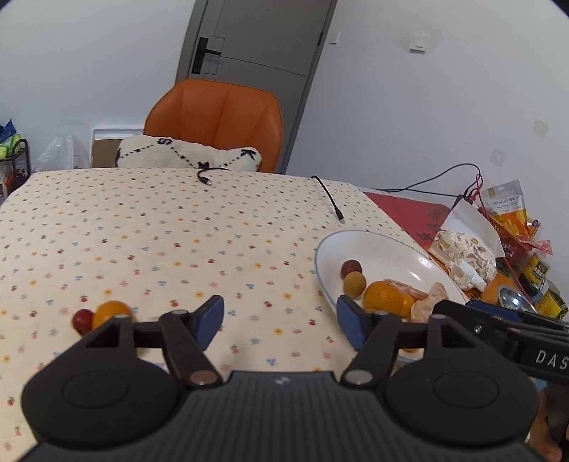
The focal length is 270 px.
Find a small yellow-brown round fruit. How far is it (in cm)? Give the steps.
Position in the image: (354, 283)
Edges: (344, 279), (365, 289)
Apparent size = sqrt((365 - 344)^2 + (289 - 279)^2) = 23 px
Real size: about 2.5 cm
Distance from the camera = focal length * real size / apparent size = 270 * 2.5 / 23 = 29.3 cm
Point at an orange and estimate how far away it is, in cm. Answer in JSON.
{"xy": [109, 308], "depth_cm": 15.5}
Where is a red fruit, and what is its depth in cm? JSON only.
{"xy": [81, 321], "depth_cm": 15.0}
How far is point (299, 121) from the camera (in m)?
1.751
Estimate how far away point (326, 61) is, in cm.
143.6
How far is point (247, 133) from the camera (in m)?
0.843
